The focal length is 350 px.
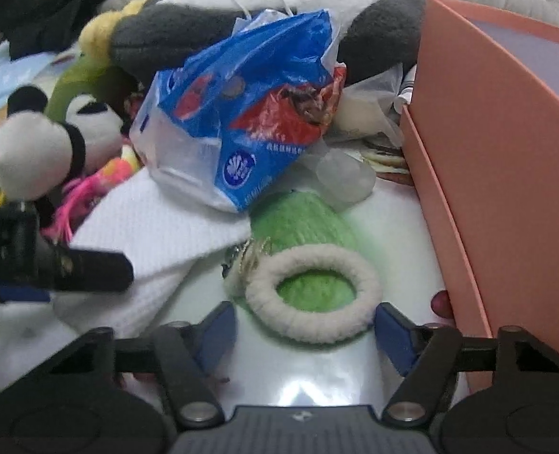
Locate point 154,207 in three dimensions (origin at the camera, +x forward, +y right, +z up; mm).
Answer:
(190, -70, 11)

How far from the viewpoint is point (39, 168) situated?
183 mm

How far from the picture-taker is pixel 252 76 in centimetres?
19.4

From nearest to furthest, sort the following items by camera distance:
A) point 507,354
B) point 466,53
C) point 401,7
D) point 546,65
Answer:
1. point 507,354
2. point 466,53
3. point 546,65
4. point 401,7

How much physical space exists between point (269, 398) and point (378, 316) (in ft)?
0.198

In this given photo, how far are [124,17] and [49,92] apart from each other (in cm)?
20.3

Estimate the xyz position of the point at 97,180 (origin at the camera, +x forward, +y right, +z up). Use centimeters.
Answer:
(20.8, -11.9, 3.0)

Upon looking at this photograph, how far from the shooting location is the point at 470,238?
15.0 cm

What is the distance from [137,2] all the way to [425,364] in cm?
40.9

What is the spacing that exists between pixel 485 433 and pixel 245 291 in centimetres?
13.8

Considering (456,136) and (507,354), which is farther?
(456,136)

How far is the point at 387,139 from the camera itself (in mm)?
262

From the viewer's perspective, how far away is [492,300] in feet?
0.417

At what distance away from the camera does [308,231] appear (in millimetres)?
206

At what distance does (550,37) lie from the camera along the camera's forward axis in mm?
176

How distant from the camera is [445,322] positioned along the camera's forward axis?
16.3 cm

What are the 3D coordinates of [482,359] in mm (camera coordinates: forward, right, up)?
(79, 54, -36)

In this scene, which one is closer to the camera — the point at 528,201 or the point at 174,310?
the point at 528,201

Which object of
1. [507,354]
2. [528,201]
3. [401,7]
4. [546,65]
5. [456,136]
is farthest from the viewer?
[401,7]

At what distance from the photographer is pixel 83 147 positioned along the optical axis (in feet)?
0.681

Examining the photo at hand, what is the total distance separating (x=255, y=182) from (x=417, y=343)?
130mm

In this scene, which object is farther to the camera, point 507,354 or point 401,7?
point 401,7
